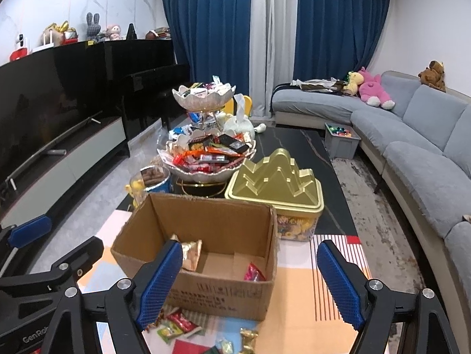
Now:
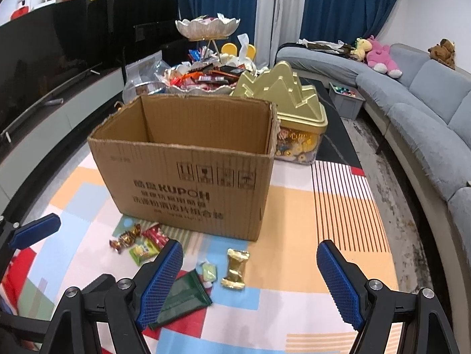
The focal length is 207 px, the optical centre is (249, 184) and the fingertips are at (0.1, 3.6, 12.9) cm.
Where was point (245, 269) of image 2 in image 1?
[256, 343]
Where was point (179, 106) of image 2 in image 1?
[187, 207]
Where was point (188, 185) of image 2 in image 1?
[207, 293]
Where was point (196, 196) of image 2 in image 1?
[213, 299]
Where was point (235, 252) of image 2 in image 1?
[247, 331]
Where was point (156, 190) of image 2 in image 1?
[179, 293]
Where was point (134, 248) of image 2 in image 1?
[161, 329]
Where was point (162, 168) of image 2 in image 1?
[185, 284]
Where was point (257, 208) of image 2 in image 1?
[263, 306]
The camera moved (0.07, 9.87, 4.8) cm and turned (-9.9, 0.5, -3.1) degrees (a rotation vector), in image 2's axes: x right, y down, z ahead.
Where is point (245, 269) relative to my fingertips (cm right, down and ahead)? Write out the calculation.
In image 1: (256, 343)
Lens distortion: too large to triangulate
Estimated depth ≈ 25.9 cm
Right of the camera ≈ -0.6 cm
Down from the camera ≈ 11.3 cm
Offset = (right, down, depth) - fingertips = (-0.6, 11.3, 25.9) - (0.1, 3.6, 12.9) = (-0.7, 7.7, 13.0) cm
Is that point where the fingertips would close? no
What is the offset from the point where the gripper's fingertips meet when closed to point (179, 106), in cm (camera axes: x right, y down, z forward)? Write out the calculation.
In image 1: (187, 207)
Lens distortion: too large to triangulate
Estimated depth ≈ 30.4 cm
Right of the camera ≈ -11.4 cm
Down from the camera ≈ -12.6 cm
Offset = (right, down, depth) - fingertips = (-11.4, -12.6, 30.4) - (0.1, 3.6, 12.9) = (-11.5, -16.2, 17.5) cm
Is that point where the fingertips would close? no
